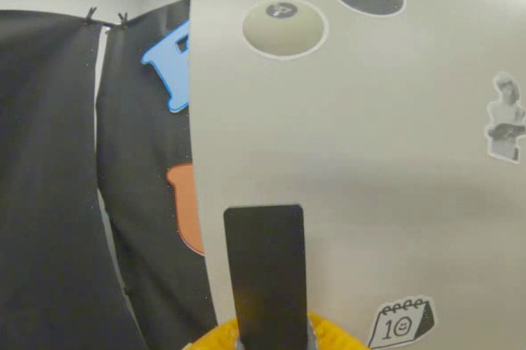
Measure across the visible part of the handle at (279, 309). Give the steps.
True size ≈ 3.1 cm
Edge pixels: (235, 312), (307, 308)
Size in pixels = √((307 - 235)² + (312 - 308)²) = 72 px
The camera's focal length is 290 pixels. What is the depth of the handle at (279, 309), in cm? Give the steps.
Depth = focal length · true size / size in pixels = 290 · 3.1 / 72 = 12.5 cm
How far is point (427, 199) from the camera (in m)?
0.16
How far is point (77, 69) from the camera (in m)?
0.72
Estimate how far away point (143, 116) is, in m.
0.80
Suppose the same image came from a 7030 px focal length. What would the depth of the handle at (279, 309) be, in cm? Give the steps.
Depth = focal length · true size / size in pixels = 7030 · 3.1 / 72 = 302.7 cm
